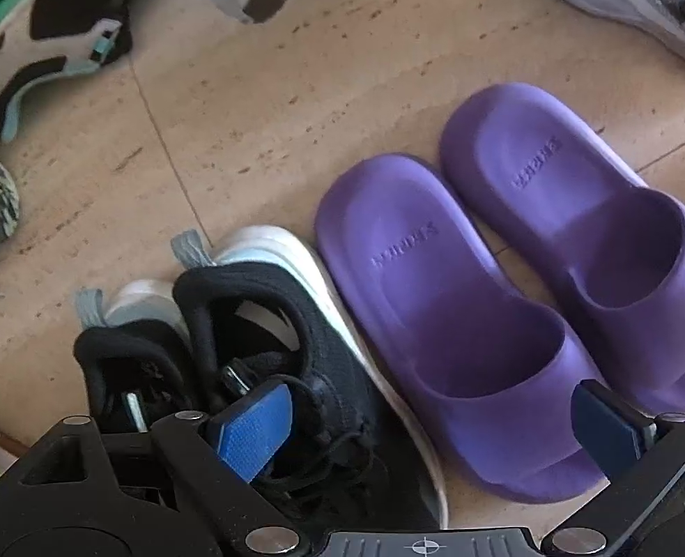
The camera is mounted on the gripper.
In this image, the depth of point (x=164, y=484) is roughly 90 mm.
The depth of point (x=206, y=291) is 229 mm.
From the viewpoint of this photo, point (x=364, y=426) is 247 mm away.
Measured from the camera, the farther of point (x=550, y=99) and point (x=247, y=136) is point (x=247, y=136).
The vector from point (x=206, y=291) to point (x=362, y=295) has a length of 90 mm.
